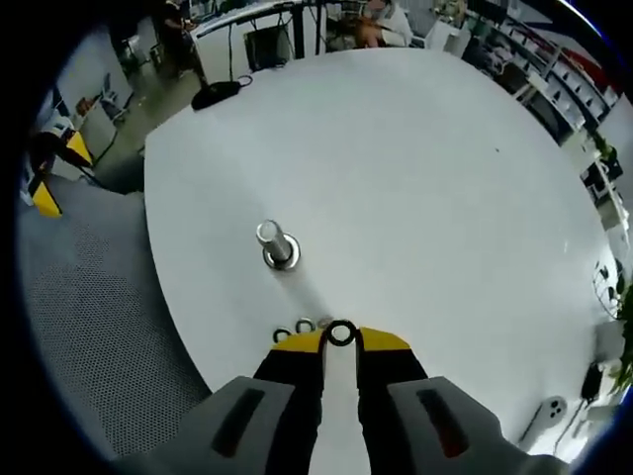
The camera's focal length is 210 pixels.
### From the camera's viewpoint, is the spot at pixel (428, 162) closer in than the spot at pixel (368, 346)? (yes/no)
no

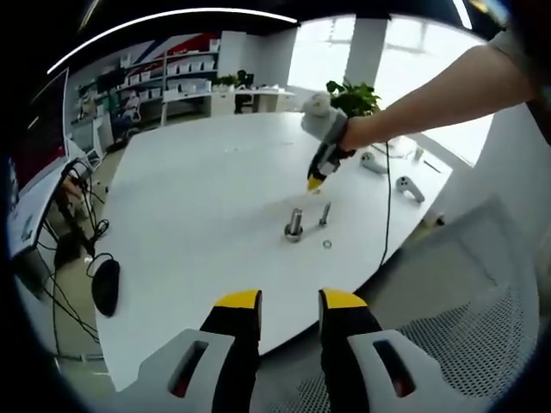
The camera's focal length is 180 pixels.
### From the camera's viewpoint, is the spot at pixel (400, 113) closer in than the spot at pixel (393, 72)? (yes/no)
yes

